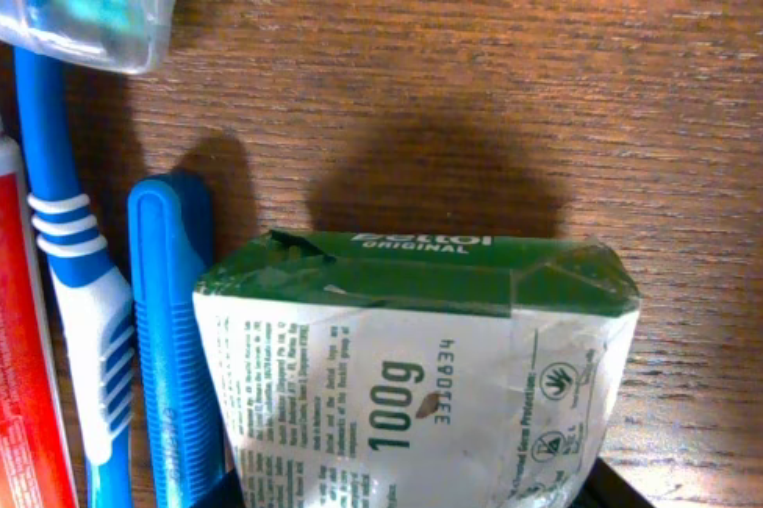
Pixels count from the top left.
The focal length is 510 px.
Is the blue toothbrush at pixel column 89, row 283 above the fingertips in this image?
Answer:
Yes.
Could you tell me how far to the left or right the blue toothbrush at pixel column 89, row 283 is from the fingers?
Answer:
Left by 5.5 cm.
